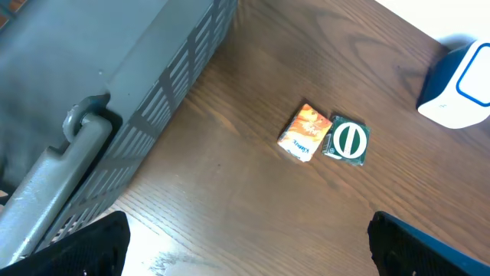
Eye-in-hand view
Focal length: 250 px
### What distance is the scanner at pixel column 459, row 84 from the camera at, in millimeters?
That's 385 millimeters.

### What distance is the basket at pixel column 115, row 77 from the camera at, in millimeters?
That's 168 millimeters.

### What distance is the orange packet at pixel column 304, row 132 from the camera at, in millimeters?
That's 371 millimeters.

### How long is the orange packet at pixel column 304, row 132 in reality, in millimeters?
Around 76 millimeters long.

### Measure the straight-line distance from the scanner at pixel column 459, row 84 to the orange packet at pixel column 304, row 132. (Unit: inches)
I get 10.2 inches.

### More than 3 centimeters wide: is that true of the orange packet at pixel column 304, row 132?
yes

